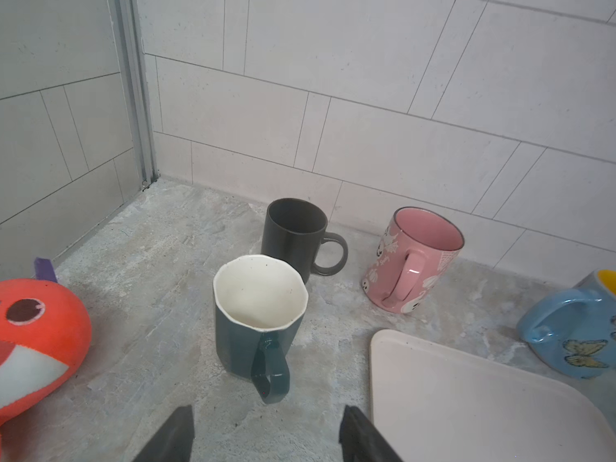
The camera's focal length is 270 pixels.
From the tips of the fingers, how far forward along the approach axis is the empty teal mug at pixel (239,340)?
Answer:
Around 11.8cm
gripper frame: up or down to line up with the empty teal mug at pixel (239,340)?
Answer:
Down
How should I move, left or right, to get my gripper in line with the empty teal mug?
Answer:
Left
